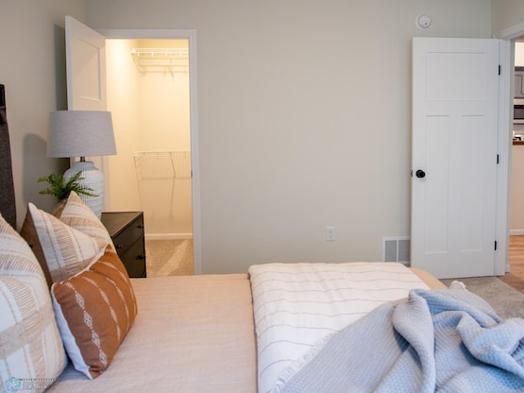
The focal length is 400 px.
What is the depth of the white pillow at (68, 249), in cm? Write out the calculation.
Opposite edges: (27, 206), (104, 249)
Physical size ≈ 31.2 cm
Size in pixels = √((104 - 27)² + (249 - 206)²) = 88 px
Distance from the camera = focal length × physical size / size in pixels = 400 × 31.2 / 88 = 141.8 cm
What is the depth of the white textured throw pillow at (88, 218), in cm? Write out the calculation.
Opposite edges: (61, 205), (115, 251)
Physical size ≈ 30.4 cm
Size in pixels = √((115 - 61)² + (251 - 205)²) = 71 px
Distance from the camera = focal length × physical size / size in pixels = 400 × 30.4 / 71 = 171.3 cm
